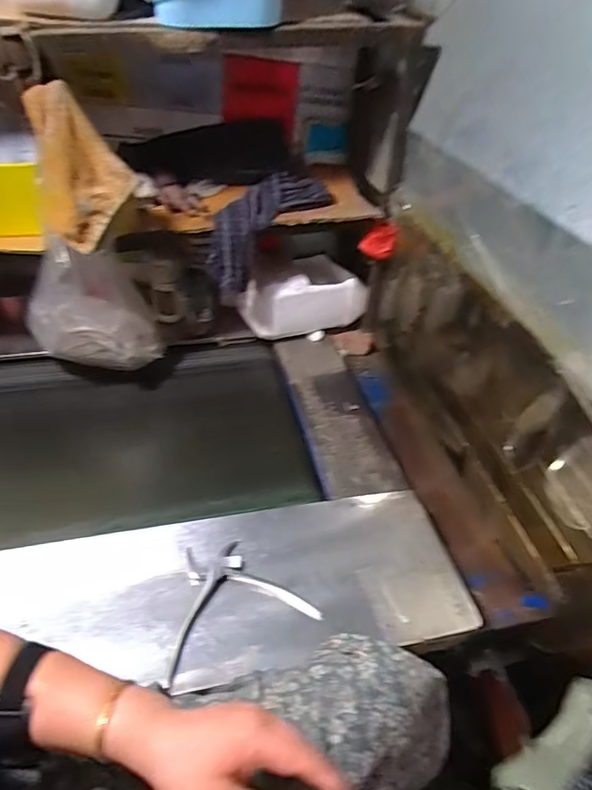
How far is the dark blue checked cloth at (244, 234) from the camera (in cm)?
94.6
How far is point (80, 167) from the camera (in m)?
0.666
